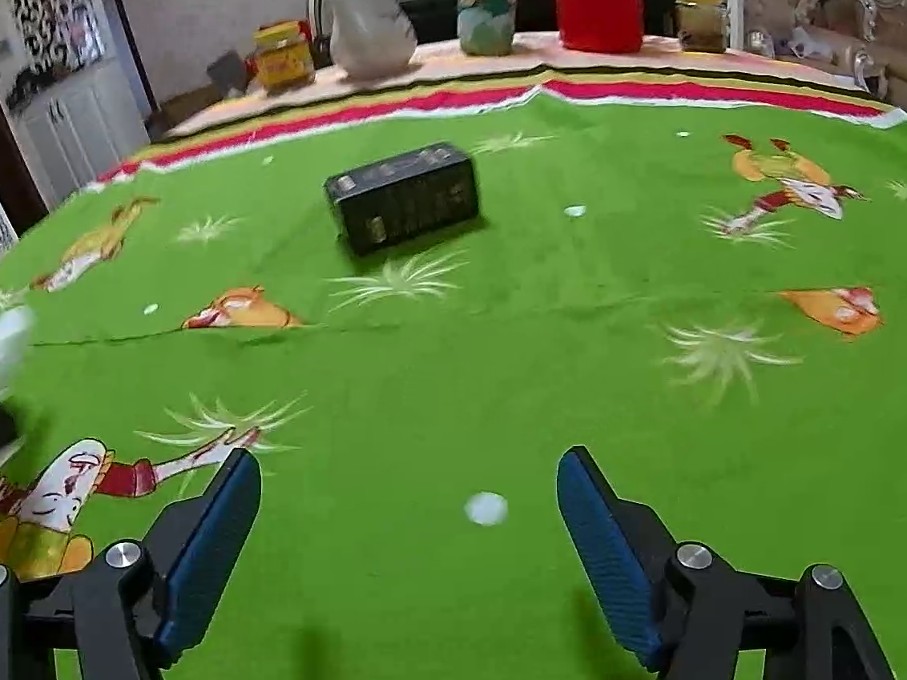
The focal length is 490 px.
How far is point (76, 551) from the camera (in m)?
0.15
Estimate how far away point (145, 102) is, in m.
3.40
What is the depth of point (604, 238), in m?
0.25
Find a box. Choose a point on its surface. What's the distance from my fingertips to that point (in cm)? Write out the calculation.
Where the fingertips would meet: at (413, 468), depth ~ 12.9 cm
Box: at (398, 199), depth ~ 27.1 cm
Ahead = object depth - fingertip depth = 27.1 - 12.9 = 14.2 cm
Right of the fingertips ~ -0.7 cm
Down from the fingertips ~ -11.1 cm
Straight-line distance = sqrt(ahead**2 + right**2 + down**2) = sqrt(14.2**2 + (-0.7)**2 + (-11.1)**2) = 18.0 cm
